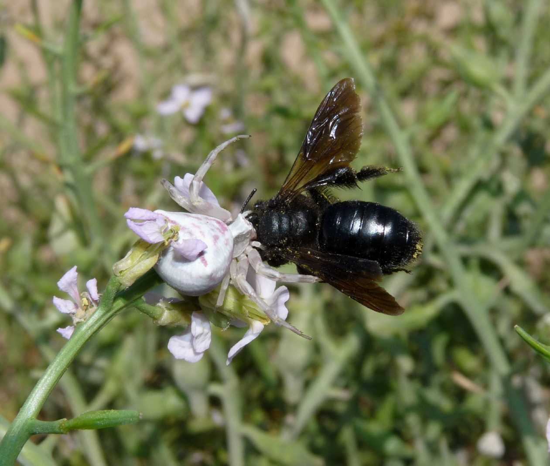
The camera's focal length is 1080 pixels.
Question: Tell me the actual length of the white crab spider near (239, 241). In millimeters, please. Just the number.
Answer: 22

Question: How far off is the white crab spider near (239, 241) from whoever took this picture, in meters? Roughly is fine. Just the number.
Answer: 0.12

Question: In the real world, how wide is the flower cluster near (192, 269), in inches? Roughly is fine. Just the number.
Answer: 1

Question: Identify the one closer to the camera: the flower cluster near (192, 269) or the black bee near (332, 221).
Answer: flower cluster

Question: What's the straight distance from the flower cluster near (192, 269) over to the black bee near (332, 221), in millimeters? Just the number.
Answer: 29

